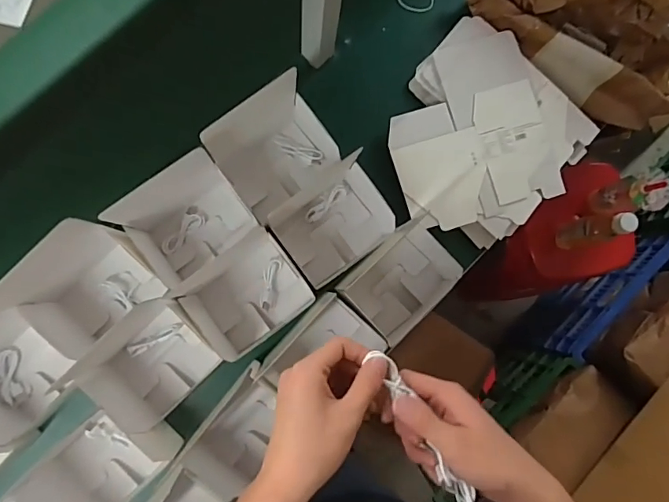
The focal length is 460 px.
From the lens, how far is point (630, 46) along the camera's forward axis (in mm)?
780

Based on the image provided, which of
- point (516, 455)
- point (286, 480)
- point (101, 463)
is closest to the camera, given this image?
point (286, 480)

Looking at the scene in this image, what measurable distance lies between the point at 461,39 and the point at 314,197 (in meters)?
0.353

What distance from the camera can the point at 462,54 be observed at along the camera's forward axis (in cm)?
74.9

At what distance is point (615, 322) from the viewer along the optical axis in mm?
1095

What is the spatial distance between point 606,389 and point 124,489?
3.070ft

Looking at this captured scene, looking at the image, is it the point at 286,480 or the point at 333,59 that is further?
the point at 333,59

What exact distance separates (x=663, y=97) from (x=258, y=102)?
630mm

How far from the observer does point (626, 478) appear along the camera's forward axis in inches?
35.29

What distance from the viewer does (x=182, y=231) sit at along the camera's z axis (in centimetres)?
70.2

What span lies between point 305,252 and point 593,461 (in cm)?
73.3

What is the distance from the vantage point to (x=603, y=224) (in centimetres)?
95.5

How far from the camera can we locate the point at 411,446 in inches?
17.53

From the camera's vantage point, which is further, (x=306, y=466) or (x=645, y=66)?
(x=645, y=66)

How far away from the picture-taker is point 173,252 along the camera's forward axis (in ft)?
2.297

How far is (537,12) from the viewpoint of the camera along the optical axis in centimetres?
73.9

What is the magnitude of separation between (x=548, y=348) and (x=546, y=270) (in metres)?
0.263

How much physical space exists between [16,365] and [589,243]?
1110mm

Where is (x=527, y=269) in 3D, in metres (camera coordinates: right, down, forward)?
(0.473, 0.045, 1.131)

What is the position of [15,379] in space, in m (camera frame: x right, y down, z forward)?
(-0.460, 0.186, 0.673)

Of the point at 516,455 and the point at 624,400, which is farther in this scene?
the point at 624,400

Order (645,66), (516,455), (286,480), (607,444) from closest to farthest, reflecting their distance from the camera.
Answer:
(286,480), (516,455), (645,66), (607,444)

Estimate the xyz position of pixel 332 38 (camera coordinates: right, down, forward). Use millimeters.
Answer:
(-3, -315, 690)
